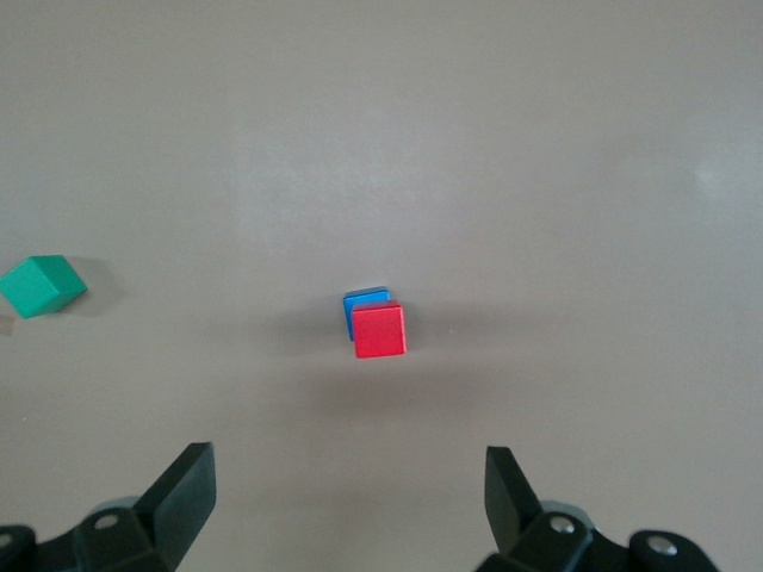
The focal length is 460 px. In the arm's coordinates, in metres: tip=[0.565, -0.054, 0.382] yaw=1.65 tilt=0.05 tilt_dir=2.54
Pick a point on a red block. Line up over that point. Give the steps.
Red block: at (379, 330)
Where the gripper would land: (361, 327)
Error right in the image ≈ 0.018 m
Error up in the image ≈ -0.003 m
Image right, in the arm's axes = (cos(yaw), sin(yaw)) = (cos(1.65), sin(1.65)) = (-0.079, 0.997)
Image up, in the arm's axes = (-sin(yaw), cos(yaw)) = (-0.997, -0.079)
Move = error right × image right + error up × image up = 0.018 × (-0.079, 0.997) + (-0.003) × (-0.997, -0.079) = (0.002, 0.018) m
Target = tip + move = (0.565, -0.054) + (0.002, 0.018) = (0.567, -0.036) m
Distance to move = √(0.002² + 0.018²) = 0.018 m
Lined up already (within 0.02 m)? 0.018 < 0.02, so yes
